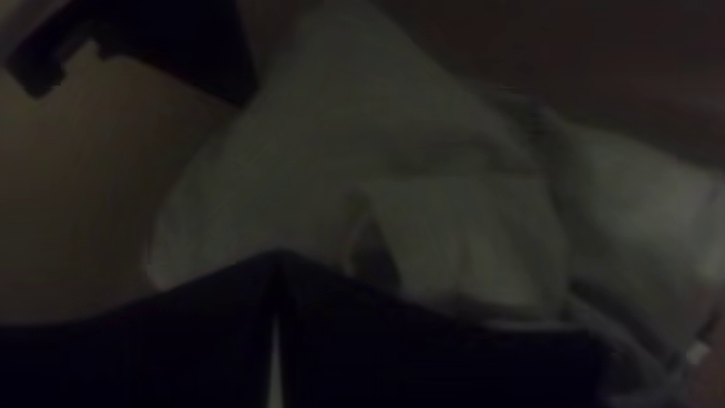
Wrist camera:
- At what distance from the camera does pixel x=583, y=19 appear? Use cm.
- Approximately 24.3 cm.
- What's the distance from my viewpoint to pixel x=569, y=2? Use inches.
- Approximately 9.8 in.
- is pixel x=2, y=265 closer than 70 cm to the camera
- Yes.
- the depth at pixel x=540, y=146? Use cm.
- Approximately 19.2 cm.
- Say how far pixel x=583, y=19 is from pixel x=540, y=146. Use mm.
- Approximately 111 mm.
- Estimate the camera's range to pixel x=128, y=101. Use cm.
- Approximately 29.9 cm.
